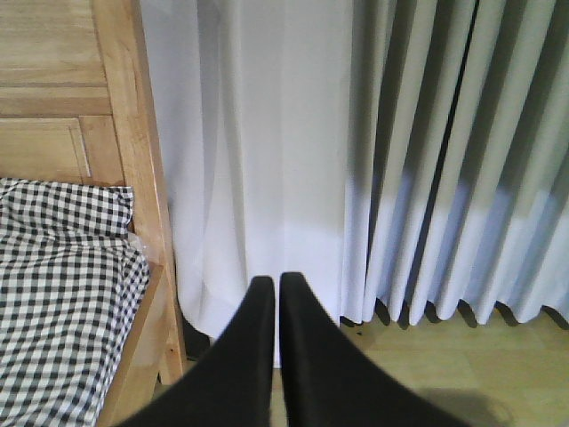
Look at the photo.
1. Looking at this photo, what's the depth of point 14,406?
~541 mm
2. Of point 402,342 and point 169,294, which one is farther from the camera?
point 402,342
3. How far into the scene is point 234,338, counting from the camera?
~85 mm
4. Camera-to-point 478,84 range?
~989 mm
5. Where along the depth axis is point 253,398, counting from the camera?
~65 mm
6. Compute the depth of point 476,131 in camera coordinates.
~1112 mm
7. Roughly how far is point 478,84 from point 253,398 in the actual scene?
~1067 mm
